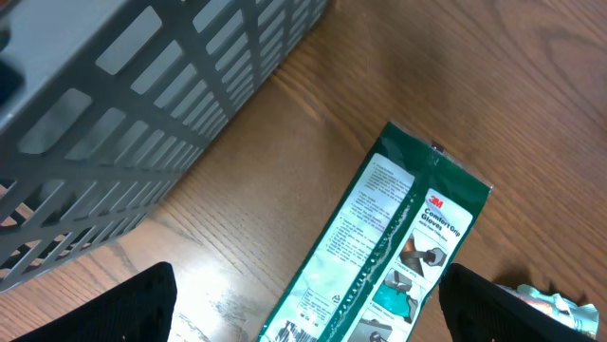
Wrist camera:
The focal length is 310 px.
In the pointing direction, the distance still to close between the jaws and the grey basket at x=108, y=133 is 0.051m.
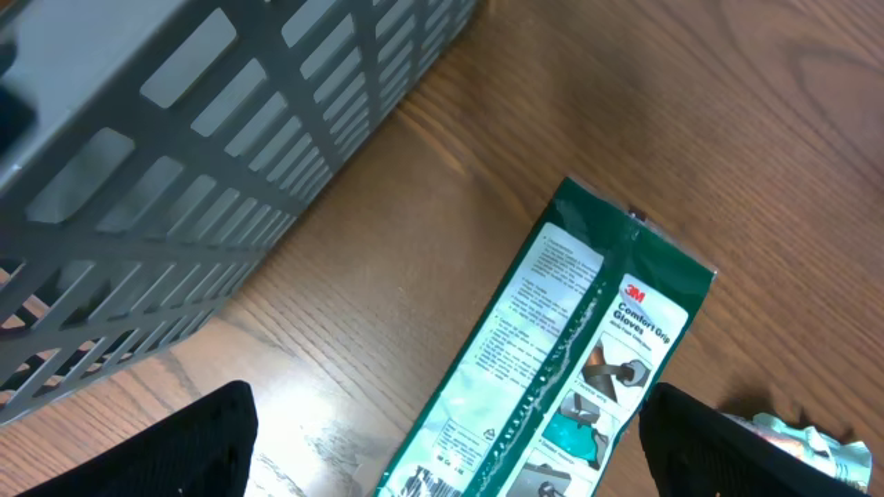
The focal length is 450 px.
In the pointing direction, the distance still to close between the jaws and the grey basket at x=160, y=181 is 0.050m.
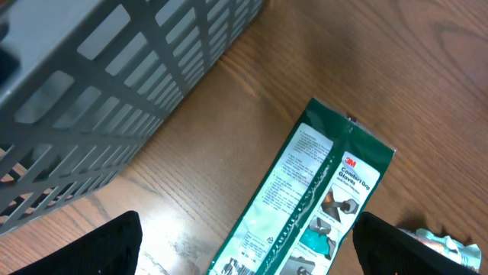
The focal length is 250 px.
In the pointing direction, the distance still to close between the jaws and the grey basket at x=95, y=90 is 0.052m.
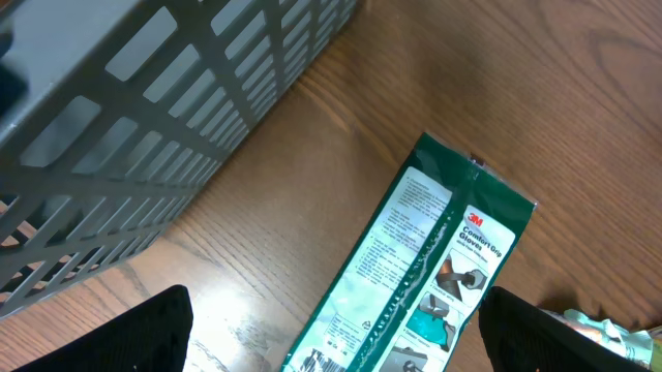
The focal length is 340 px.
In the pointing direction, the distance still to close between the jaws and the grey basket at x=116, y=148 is 0.051m.
